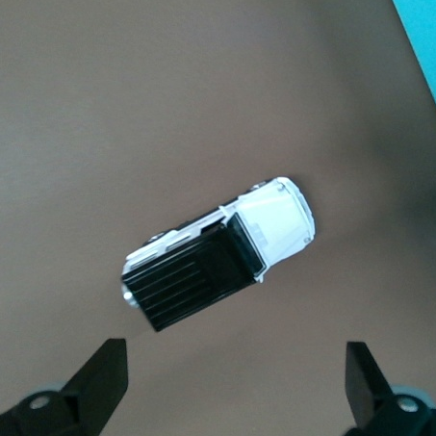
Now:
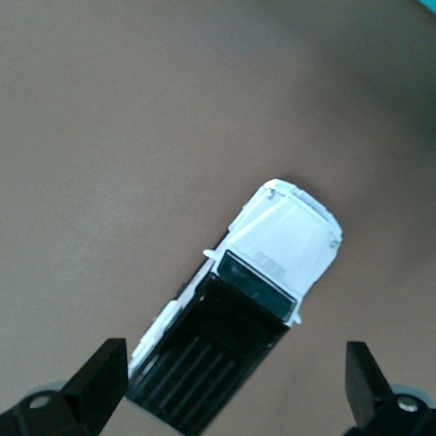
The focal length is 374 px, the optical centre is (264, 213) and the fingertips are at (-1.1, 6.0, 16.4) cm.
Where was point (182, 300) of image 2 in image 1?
[187, 233]
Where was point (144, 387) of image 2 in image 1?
[140, 280]
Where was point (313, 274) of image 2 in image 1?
[283, 253]
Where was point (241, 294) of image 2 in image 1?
[234, 245]
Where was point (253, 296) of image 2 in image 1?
[241, 251]
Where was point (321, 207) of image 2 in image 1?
[309, 211]
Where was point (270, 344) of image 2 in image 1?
[239, 287]
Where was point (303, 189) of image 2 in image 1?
[302, 193]
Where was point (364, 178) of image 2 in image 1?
[345, 203]
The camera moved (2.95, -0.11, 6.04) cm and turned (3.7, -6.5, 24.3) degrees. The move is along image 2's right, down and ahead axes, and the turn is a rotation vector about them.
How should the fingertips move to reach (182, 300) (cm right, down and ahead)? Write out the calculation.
In image 1: (187, 233)
Lens distortion: small
Without the rotation = (187, 233) rotated by (-3.7, 6.5, -24.3) degrees = (249, 277)
Parallax in x = 249 - 182 = 67 px
Pixels from centre = 249 - 264 = -15 px
Depth = (focal length · move right - pixels from centre · move ahead) / parallax = (374 · 2.95 - (-15) · 6.04) / 67 = (1103.3 - (-90.6)) / 67 = 1193.9 / 67 = 17.8 cm
Right of the camera = (x - centre x) · depth / focal length = (182 - 264) · 17.8 / 374 = -3.9 cm
Down from the camera = (y - centre y) · depth / focal length = (300 - 213) · 17.8 / 374 = 4.1 cm
Offset = (right, down, depth) - fingertips = (-3.9, 4.1, 17.8) - (-1.1, 6.0, 16.4) = (-2.8, -1.9, 1.4) cm
Between the fingers? no
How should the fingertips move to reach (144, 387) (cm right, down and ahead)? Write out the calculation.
In image 1: (140, 280)
Lens distortion: small
Without the rotation = (140, 280) rotated by (-3.7, 6.5, -24.3) degrees = (225, 339)
Parallax in x = 225 - 144 = 81 px
Pixels from centre = 225 - 264 = -39 px
Depth = (focal length · move right - pixels from centre · move ahead) / parallax = (374 · 2.95 - (-39) · 6.04) / 81 = (1103.3 - (-235.56)) / 81 = 1338.86 / 81 = 16.5 cm
Right of the camera = (x - centre x) · depth / focal length = (144 - 264) · 16.5 / 374 = -5.3 cm
Down from the camera = (y - centre y) · depth / focal length = (387 - 213) · 16.5 / 374 = 7.7 cm
Offset = (right, down, depth) - fingertips = (-5.3, 7.7, 16.5) - (-1.1, 6.0, 16.4) = (-4.2, 1.7, 0.1) cm
Between the fingers? maybe
